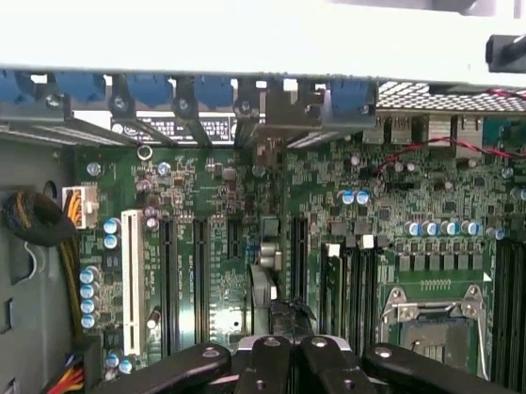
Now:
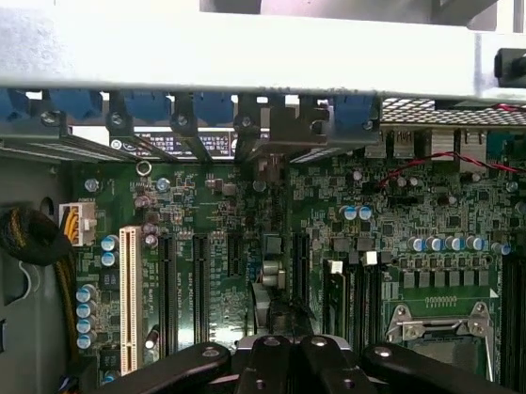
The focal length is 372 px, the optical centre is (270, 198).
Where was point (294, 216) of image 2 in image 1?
[293, 200]
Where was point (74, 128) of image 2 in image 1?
[78, 112]
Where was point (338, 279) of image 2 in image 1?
[335, 262]
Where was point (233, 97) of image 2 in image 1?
[233, 81]
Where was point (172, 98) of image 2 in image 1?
[174, 82]
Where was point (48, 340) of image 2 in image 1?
[53, 320]
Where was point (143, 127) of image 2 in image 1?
[145, 111]
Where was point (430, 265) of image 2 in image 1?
[425, 249]
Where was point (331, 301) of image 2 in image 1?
[328, 283]
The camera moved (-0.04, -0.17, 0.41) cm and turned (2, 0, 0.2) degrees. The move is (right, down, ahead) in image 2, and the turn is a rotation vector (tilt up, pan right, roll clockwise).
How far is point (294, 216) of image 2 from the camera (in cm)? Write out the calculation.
Same point in image 1: (293, 200)
Lens distortion: small
With the camera's turn undone = (293, 200) rotated by (-2, 0, -0.2) degrees = (293, 213)
Parallax in y = 213 - 216 = -3 px, too small to triangulate
Depth by eye ~ 23.2 cm
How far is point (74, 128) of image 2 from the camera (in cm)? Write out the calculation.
Same point in image 1: (78, 112)
Lens distortion: small
With the camera's turn undone = (78, 112) rotated by (-2, 0, -0.2) degrees = (79, 126)
Parallax in x = 79 - 74 = 5 px, too small to triangulate
Depth by eye ~ 12.3 cm
